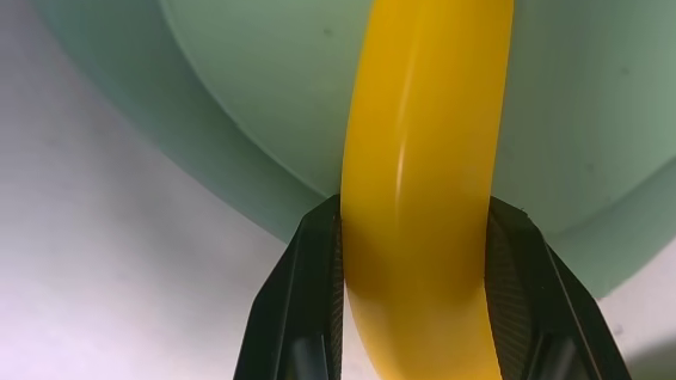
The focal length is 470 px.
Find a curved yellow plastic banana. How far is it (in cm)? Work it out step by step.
Position in the image: (424, 117)
Endpoints: (346, 153), (494, 156)
Span in the image = √((494 − 346)² + (156 − 153)²) = 148 px
Real span ≈ 3.6 cm
Distance = focal length × real span / span in the image = 470 × 3.6 / 148 = 11.4 cm
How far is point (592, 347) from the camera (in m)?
0.08
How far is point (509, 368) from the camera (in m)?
0.10
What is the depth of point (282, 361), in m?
0.07
